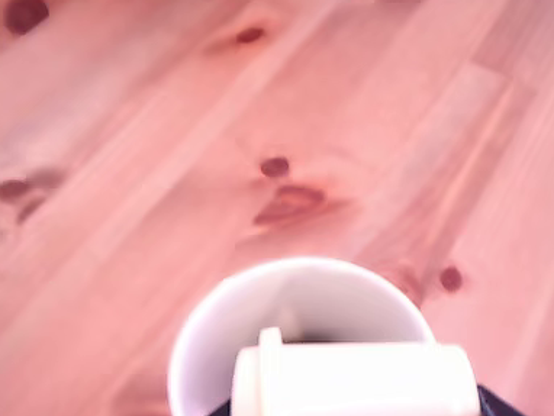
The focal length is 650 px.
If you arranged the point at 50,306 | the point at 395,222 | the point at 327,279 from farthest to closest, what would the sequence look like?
the point at 395,222 → the point at 50,306 → the point at 327,279

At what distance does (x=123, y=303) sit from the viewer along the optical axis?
0.297 metres

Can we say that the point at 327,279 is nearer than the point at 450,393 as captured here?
No

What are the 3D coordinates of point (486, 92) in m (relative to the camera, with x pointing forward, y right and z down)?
(0.381, 0.122, -0.068)

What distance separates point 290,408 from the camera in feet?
0.330

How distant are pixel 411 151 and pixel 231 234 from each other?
0.109 meters

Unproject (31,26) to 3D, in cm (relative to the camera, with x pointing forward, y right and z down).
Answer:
(41.3, -14.4, -10.6)

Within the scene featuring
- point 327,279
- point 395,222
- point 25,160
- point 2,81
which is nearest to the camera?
point 327,279

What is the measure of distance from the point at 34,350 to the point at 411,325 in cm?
16.7

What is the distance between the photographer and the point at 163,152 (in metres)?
0.353

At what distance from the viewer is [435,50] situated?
40.4 cm

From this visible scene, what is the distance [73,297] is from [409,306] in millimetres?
162

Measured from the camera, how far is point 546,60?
0.398 meters

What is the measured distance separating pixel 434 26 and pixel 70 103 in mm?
223

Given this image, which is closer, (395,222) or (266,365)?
(266,365)

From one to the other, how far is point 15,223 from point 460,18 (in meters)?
0.290

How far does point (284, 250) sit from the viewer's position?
31.4 centimetres

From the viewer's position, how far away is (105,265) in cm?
31.0

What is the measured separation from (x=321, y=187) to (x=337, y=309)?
118 mm

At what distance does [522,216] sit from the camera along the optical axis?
325mm

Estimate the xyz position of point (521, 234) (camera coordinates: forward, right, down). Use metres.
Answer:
(0.318, 0.122, 0.013)

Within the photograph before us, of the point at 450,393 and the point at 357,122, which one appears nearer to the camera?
the point at 450,393

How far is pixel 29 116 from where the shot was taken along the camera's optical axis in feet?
1.207
